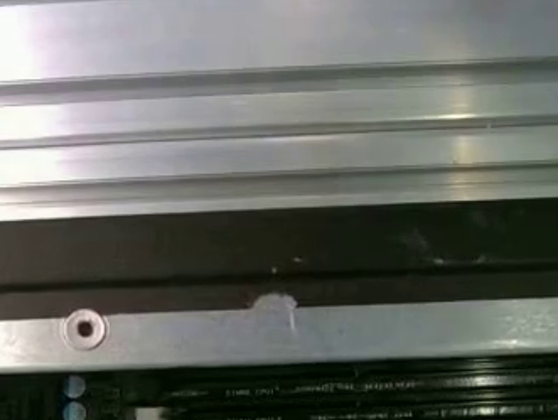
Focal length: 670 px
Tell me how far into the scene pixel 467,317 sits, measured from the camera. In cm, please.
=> 8.2cm
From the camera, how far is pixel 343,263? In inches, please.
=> 3.2in
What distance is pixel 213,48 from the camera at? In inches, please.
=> 10.5in
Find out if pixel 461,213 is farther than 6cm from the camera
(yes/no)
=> yes
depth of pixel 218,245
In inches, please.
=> 3.1in
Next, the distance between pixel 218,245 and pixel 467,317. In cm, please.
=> 3.1cm
